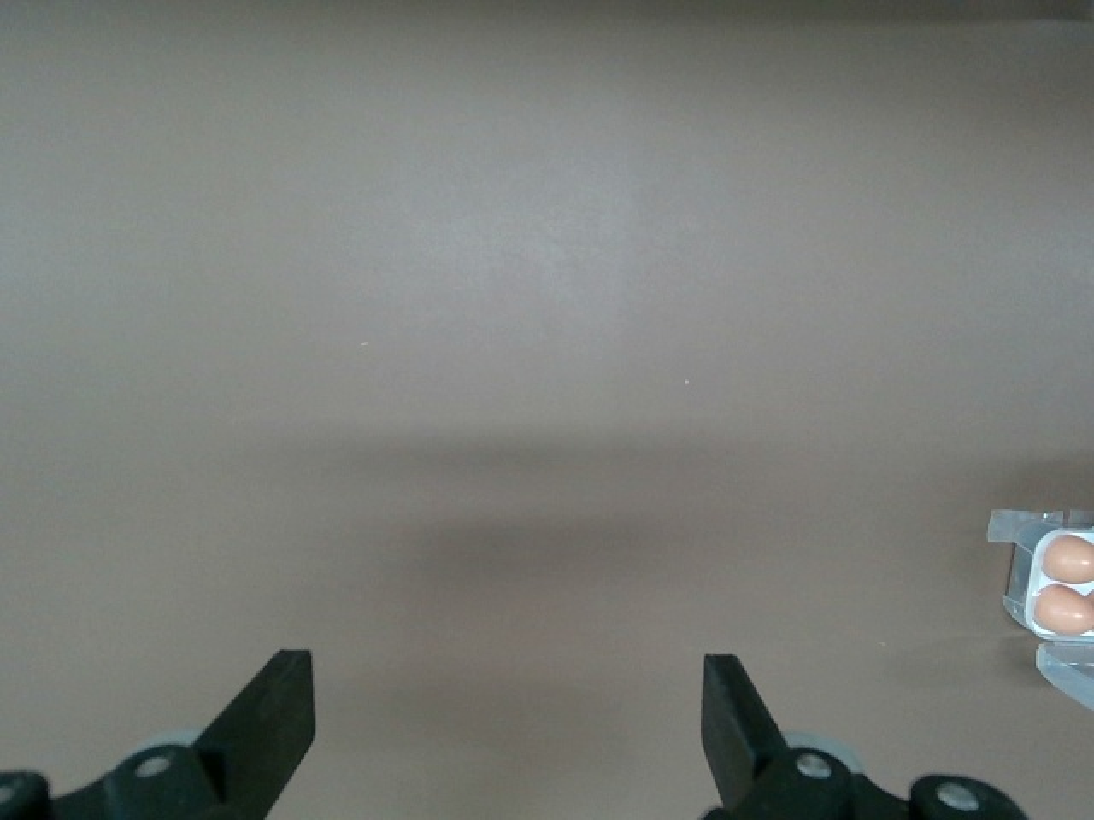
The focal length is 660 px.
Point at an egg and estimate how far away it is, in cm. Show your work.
Position in the image: (1069, 556)
Edge pixels: (1068, 535), (1068, 581)
Size in pixels = 581 − 535 = 46 px
True size ≈ 3.9 cm
Distance from the camera = focal length × true size / size in pixels = 660 × 3.9 / 46 = 56.0 cm
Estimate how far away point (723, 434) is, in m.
0.576
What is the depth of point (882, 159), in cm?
54.9
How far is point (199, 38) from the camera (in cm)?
51.8
